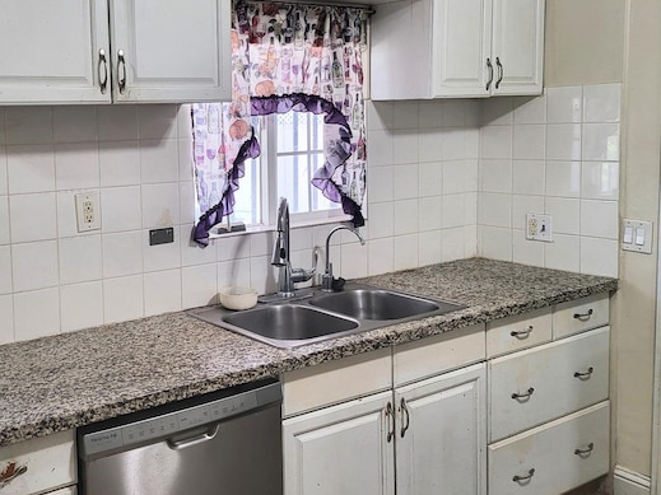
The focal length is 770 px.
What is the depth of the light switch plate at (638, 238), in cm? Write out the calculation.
Opposite edges: (636, 219), (636, 252)
True size: about 12.5 cm
Apparent size = 252 - 219 = 33 px
Distance from the camera = focal length * true size / apparent size = 770 * 12.5 / 33 = 291.7 cm
